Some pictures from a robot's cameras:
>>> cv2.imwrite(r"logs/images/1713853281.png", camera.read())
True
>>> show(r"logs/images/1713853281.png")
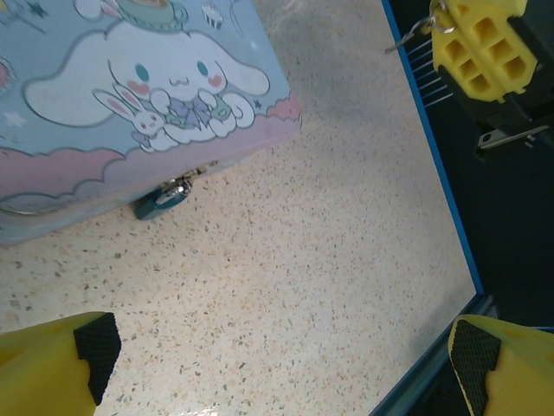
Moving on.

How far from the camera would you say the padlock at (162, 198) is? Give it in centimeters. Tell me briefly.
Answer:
Roughly 18.4 cm from the viewpoint.
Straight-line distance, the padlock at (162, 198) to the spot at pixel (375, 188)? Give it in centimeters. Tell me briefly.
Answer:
About 29.7 cm, straight-line.
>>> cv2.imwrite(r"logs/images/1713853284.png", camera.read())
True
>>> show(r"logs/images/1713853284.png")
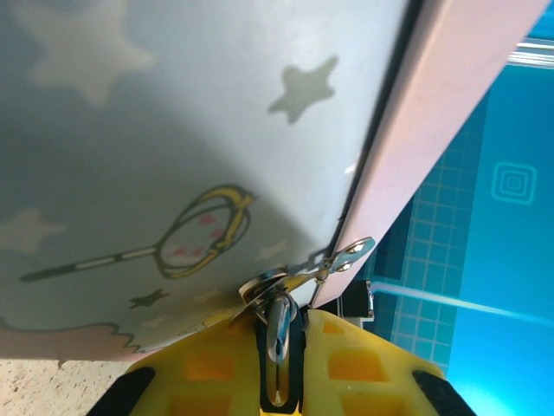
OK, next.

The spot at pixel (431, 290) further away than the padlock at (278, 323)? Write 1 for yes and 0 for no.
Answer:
1
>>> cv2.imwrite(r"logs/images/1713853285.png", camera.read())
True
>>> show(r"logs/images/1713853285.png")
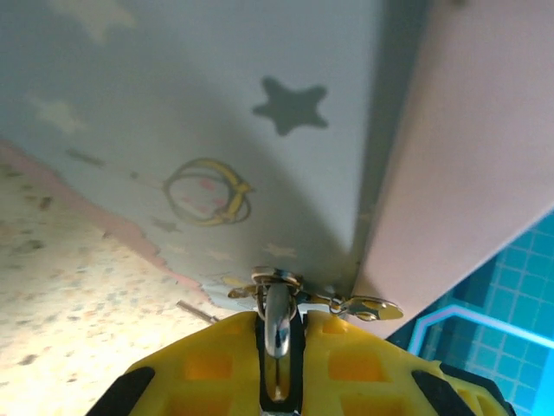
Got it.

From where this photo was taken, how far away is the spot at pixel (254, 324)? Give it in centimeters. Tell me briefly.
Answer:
The camera is 8.2 cm from the spot at pixel (254, 324).
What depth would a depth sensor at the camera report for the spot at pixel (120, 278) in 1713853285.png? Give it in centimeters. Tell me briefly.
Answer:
Around 12.4 cm.
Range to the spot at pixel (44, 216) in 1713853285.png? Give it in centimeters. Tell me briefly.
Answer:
Roughly 8.9 cm.
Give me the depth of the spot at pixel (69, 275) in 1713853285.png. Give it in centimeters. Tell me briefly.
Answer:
I'd estimate 10.2 cm.
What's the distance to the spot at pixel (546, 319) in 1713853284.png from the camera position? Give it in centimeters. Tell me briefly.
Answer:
Roughly 61.2 cm from the viewpoint.
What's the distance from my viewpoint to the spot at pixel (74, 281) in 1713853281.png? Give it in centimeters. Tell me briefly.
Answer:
The spot at pixel (74, 281) in 1713853281.png sits about 17.5 cm away.
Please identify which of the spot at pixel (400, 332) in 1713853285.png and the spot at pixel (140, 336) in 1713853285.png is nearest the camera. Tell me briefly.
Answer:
The spot at pixel (140, 336) in 1713853285.png is nearer the lens.
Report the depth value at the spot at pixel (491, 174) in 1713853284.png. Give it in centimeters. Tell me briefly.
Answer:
About 65.1 cm.
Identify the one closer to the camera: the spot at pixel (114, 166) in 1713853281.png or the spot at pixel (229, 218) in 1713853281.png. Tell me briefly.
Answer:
The spot at pixel (114, 166) in 1713853281.png is the nearer one.
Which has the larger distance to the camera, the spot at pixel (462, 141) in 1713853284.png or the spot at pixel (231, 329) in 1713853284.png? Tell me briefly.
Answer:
It would be the spot at pixel (462, 141) in 1713853284.png.
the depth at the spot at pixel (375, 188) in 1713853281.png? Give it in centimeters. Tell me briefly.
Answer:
Somewhere near 41.7 cm.
